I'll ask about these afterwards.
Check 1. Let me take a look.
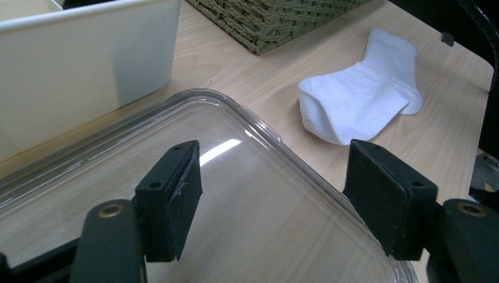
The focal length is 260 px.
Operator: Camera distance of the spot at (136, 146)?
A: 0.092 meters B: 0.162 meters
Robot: B: 0.162 meters
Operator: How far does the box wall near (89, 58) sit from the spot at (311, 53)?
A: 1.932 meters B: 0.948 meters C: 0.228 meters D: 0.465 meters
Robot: C: 0.228 meters
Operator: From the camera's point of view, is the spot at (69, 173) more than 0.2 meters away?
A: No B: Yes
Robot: A: No
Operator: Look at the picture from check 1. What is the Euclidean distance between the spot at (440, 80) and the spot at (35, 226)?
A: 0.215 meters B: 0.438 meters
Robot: B: 0.438 meters
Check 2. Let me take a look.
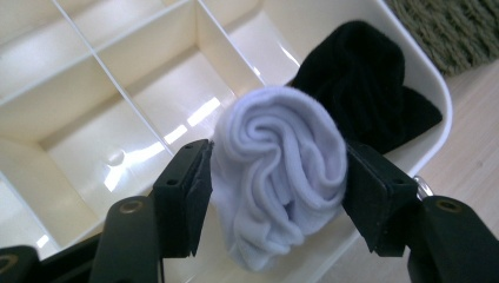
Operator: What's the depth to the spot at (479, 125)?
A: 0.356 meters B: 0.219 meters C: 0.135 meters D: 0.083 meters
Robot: B: 0.219 meters
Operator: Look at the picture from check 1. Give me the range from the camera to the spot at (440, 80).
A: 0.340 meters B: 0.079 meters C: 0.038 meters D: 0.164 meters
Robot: A: 0.340 meters
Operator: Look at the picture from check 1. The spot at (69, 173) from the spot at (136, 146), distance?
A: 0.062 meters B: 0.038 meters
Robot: B: 0.038 meters
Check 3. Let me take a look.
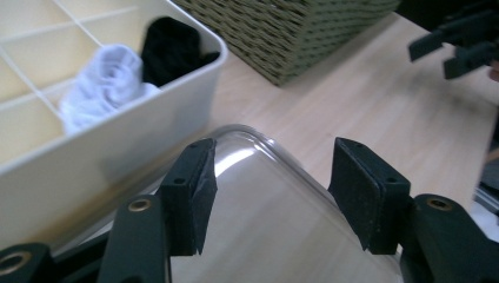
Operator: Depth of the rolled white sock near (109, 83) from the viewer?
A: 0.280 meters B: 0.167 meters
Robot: B: 0.167 meters
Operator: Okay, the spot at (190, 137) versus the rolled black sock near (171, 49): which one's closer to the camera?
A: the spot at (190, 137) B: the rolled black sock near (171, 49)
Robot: B: the rolled black sock near (171, 49)
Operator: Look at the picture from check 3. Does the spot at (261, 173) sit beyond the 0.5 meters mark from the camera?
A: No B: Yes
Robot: A: No
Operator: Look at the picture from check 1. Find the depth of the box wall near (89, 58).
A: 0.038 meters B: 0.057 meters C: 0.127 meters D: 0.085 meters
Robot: C: 0.127 meters
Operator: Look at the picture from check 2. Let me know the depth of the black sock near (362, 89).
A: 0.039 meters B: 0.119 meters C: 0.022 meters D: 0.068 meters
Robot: B: 0.119 meters
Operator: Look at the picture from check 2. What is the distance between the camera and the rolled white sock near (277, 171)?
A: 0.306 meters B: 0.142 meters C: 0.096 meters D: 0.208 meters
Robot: C: 0.096 meters
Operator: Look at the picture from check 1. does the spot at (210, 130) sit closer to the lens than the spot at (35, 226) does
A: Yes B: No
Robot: B: No
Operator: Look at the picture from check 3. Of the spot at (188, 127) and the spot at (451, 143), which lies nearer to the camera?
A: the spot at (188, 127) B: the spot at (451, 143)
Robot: A: the spot at (188, 127)
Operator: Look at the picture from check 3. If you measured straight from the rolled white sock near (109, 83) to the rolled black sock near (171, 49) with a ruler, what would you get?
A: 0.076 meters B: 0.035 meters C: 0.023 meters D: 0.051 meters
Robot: D: 0.051 meters
